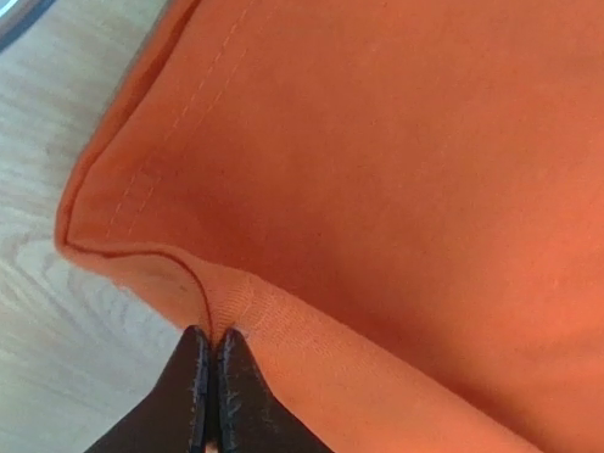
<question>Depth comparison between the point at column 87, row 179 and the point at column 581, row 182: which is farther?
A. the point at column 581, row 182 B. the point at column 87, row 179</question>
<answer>A</answer>
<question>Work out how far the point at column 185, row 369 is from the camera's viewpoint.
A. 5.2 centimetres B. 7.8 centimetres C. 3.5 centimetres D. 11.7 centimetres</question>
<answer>D</answer>
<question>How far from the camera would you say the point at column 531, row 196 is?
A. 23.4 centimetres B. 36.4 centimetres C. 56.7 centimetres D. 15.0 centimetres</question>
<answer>A</answer>
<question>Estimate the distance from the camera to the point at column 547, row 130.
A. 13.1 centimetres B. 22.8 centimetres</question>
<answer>B</answer>
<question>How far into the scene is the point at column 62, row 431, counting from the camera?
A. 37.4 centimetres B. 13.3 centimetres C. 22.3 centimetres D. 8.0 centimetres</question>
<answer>C</answer>
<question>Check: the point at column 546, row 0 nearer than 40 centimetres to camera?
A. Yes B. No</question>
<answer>A</answer>
